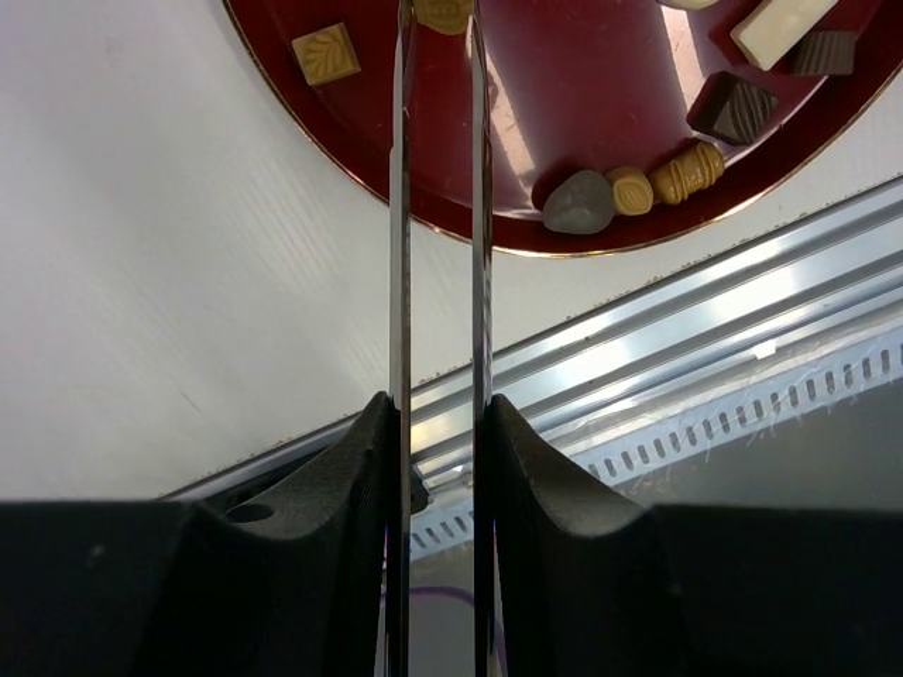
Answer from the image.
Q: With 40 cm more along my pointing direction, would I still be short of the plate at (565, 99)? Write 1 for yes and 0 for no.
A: 0
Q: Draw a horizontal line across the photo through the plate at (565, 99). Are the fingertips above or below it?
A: below
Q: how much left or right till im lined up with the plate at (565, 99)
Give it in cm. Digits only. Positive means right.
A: 5.7
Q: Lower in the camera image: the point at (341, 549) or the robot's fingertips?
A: the point at (341, 549)
